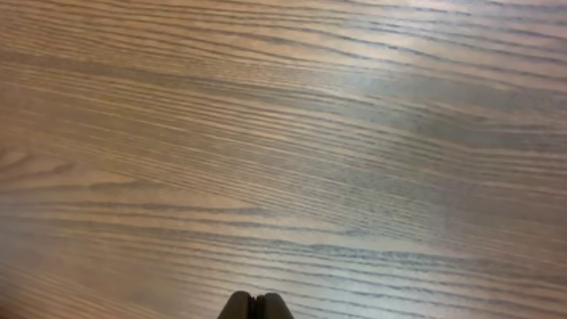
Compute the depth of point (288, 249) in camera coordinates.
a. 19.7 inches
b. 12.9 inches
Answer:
b.
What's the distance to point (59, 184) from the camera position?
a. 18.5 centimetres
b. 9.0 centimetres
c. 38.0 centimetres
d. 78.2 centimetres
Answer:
c.
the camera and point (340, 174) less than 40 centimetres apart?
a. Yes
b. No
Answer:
a.
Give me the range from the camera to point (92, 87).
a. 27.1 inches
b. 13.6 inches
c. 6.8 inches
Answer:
b.
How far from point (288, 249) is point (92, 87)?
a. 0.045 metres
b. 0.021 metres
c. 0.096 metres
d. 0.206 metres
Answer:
d.
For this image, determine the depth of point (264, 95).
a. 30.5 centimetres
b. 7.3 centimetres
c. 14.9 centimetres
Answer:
a.
